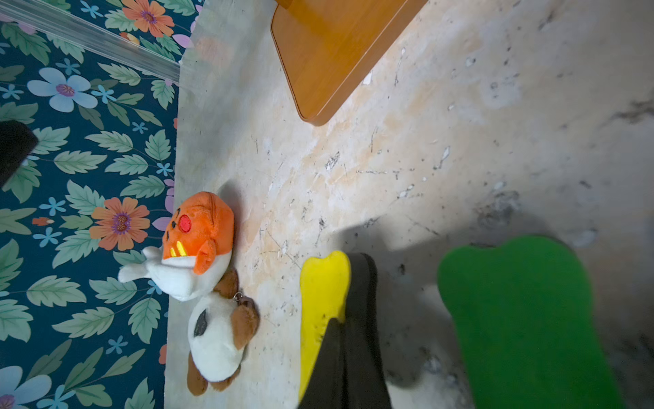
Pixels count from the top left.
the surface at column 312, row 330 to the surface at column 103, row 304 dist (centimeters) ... 56
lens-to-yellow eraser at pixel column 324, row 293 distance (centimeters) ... 10
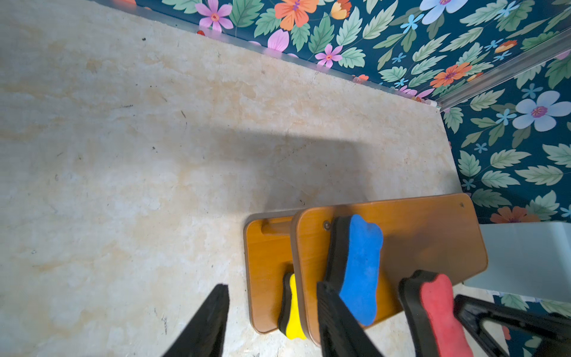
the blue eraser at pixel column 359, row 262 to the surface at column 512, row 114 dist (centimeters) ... 73
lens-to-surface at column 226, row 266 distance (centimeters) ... 26
